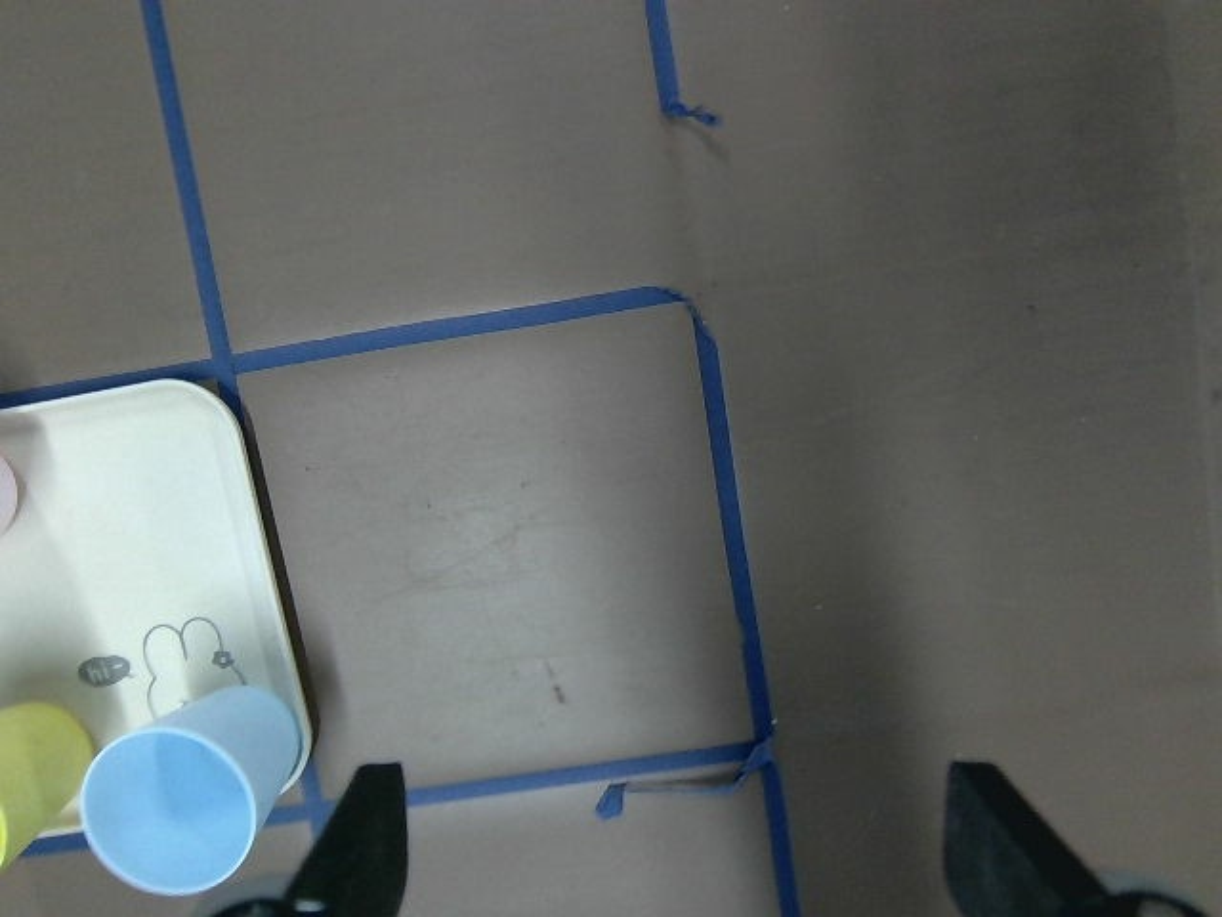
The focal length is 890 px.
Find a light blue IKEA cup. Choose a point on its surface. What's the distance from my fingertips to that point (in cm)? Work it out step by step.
Where the fingertips would meet: at (684, 780), depth ≈ 16.0 cm
Light blue IKEA cup: at (180, 793), depth ≈ 43.5 cm
Forward = object depth − fingertip depth = 43.5 − 16.0 = 27.5 cm
Right of the fingertips ≈ -22.7 cm
Down from the fingertips ≈ 10.6 cm
Straight-line distance = √(forward² + right² + down²) = √(27.5² + (-22.7)² + 10.6²) = 37.2 cm
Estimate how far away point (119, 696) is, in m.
0.462
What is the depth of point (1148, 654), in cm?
44.9
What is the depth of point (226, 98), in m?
0.426
